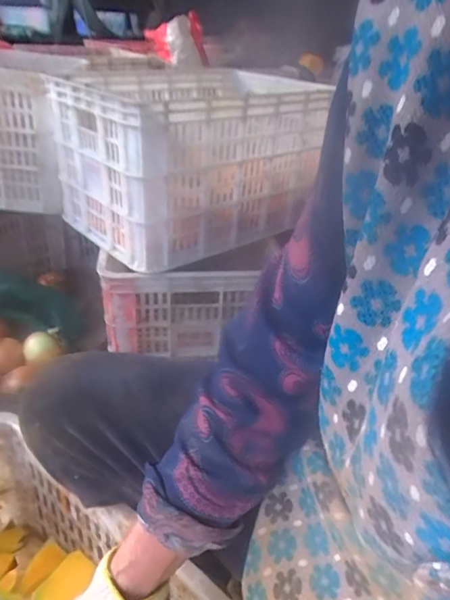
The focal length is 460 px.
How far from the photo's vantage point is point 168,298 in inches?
33.82

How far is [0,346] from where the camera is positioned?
101.2cm

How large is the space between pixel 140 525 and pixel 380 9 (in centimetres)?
34.0

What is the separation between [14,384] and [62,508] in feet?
1.515

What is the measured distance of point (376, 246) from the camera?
198mm

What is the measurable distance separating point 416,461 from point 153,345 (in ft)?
2.628

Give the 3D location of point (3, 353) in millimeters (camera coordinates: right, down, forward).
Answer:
(-492, 119, 1013)

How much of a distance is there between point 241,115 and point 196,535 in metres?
0.680

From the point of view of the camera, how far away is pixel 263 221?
3.136 ft

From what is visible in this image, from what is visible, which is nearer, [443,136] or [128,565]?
[443,136]

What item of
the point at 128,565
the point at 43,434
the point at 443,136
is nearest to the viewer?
the point at 443,136

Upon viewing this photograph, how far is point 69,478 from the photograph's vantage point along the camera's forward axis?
1.342ft

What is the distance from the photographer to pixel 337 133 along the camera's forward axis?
222 mm

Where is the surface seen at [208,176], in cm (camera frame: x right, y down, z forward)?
(-3.0, -22.2, 82.1)

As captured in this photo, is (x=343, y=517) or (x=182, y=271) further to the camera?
(x=182, y=271)

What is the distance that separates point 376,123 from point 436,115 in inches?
1.13

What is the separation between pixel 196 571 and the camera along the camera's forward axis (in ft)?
1.242

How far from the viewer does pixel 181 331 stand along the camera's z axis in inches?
36.30

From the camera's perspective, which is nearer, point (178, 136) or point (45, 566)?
point (45, 566)

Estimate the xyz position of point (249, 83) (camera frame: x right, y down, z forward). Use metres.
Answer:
(0.060, -0.525, 1.105)

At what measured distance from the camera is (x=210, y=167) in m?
0.813

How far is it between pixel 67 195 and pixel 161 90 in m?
0.320

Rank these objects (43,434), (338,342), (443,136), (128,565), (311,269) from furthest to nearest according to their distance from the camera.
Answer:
1. (43,434)
2. (128,565)
3. (311,269)
4. (338,342)
5. (443,136)
